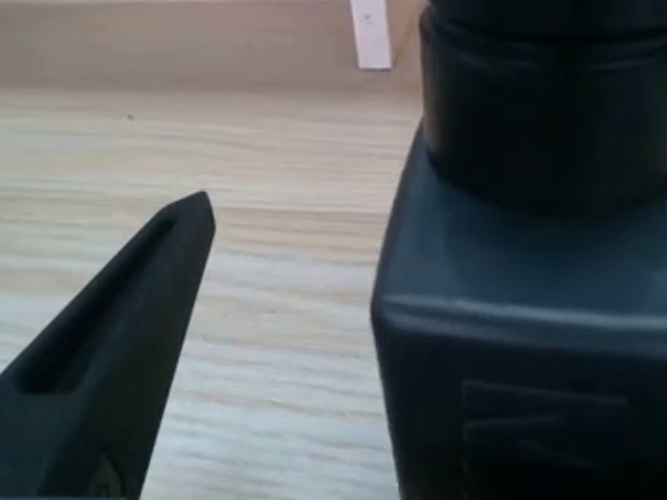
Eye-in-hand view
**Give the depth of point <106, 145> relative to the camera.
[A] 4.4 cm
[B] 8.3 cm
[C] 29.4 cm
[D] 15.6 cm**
C

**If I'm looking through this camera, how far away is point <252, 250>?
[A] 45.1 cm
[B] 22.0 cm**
B

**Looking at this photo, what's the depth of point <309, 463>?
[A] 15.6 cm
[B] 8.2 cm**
A

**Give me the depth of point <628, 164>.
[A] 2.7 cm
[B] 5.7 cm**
B

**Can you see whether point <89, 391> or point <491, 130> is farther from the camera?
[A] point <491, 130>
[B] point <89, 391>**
B

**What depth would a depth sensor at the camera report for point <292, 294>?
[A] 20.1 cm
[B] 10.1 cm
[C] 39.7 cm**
A

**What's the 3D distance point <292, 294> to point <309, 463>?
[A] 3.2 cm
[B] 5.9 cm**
B

